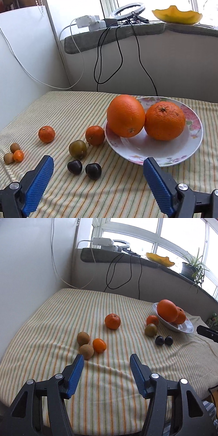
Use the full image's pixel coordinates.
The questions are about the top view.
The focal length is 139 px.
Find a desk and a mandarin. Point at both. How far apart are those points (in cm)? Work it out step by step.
Desk: at (118, 216), depth ≈ 14.7 cm
Mandarin: at (95, 135), depth ≈ 24.6 cm
Offset in the image plane ≈ 10.3 cm
Depth offset = 24.6 - 14.7 = 9.9 cm
Straight-line distance = sqrt(offset in the image plane^2 + depth offset^2) = sqrt(10.3^2 + 9.9^2) = 14.3 cm
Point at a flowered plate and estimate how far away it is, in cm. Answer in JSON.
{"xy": [194, 147], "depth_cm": 16.7}
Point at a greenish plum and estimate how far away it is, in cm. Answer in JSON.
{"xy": [77, 148], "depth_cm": 23.5}
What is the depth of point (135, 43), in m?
0.401
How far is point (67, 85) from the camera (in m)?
0.668
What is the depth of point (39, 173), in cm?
8.1
